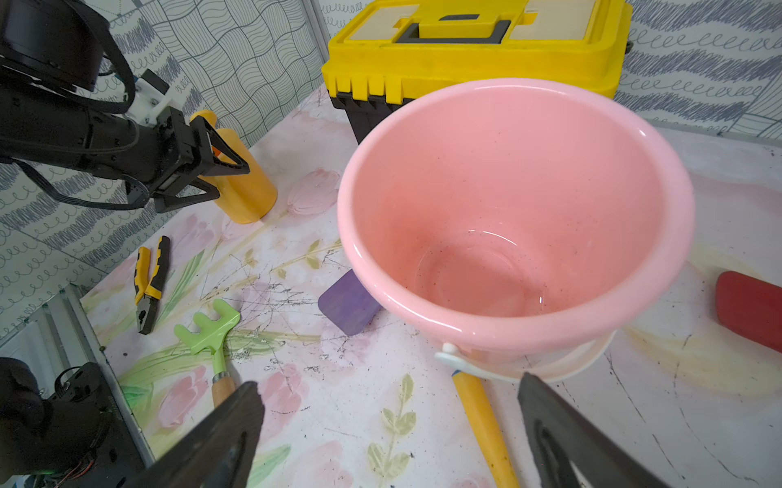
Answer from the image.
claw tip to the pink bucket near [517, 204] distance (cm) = 26.5
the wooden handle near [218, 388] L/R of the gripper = left
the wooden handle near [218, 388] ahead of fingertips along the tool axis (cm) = 14.5
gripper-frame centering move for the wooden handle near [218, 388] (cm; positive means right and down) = -19.6, 19.8
